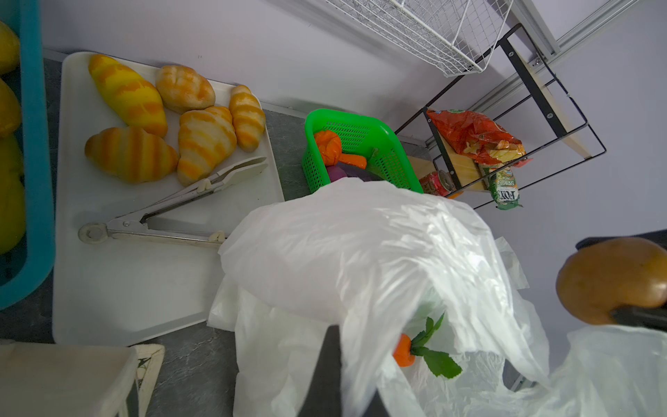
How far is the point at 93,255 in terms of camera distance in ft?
0.855

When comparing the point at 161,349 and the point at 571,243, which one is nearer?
the point at 161,349

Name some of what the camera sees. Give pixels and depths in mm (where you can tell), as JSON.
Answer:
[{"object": "carrot", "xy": [403, 350]}, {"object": "white tray", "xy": [126, 288], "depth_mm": 267}]

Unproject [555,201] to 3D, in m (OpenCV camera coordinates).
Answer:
(0.612, -0.012, 0.658)

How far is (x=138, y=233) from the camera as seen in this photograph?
0.872ft

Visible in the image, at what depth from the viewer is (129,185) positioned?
12.05 inches

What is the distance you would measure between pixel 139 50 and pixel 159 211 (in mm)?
257

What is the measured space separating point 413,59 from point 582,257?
49.8 centimetres

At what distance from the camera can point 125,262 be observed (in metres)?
0.275

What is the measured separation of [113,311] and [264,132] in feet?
1.083

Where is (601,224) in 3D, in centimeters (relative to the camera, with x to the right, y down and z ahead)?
(67.0, 4.5, 59.4)

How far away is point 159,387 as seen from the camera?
0.842ft

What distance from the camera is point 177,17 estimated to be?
34.5 centimetres

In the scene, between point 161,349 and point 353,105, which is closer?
point 161,349

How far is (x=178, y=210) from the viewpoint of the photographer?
327mm

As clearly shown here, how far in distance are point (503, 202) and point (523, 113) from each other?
0.347 meters

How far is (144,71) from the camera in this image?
367 mm

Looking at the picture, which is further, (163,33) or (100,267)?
(163,33)
